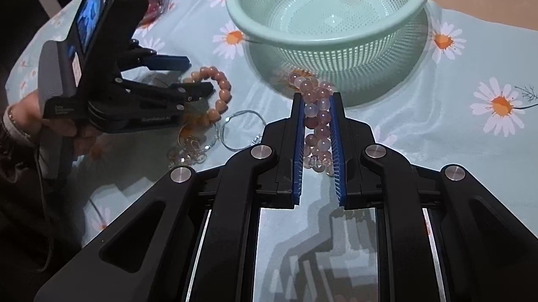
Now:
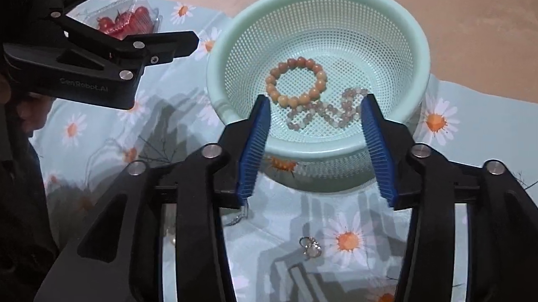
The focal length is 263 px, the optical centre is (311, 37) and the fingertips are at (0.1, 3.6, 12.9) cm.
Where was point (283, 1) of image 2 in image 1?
out of view
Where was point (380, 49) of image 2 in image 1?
out of view
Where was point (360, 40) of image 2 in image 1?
out of view
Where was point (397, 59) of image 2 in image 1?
out of view
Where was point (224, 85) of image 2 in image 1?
[243, 8]
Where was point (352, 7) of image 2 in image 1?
out of view
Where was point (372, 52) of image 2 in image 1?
out of view
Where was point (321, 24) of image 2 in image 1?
out of view
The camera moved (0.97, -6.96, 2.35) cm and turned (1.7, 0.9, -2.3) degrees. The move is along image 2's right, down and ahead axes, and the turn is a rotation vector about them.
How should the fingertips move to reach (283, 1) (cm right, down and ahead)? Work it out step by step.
Match in image 1: out of view, so can't triangulate
Depth: about 30.8 cm
Right of the camera = (x - centre x) * depth / focal length = (283 - 311) * 30.8 / 263 = -3.3 cm
Down from the camera = (y - centre y) * depth / focal length = (1 - 37) * 30.8 / 263 = -4.2 cm
Offset = (right, down, depth) - fingertips = (-3.3, -4.2, 30.8) - (0.1, 3.6, 12.9) = (-3.4, -7.8, 17.9) cm
Would the fingertips close on that exact spot? no
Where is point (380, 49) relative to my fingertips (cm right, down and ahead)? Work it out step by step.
Match in image 1: out of view, so can't triangulate
Depth: about 30.2 cm
Right of the camera: about 8.1 cm
Down from the camera: about 1.4 cm
Offset = (right, down, depth) - fingertips = (8.1, 1.4, 30.2) - (0.1, 3.6, 12.9) = (8.0, -2.2, 17.3) cm
Would the fingertips close on that exact spot? no
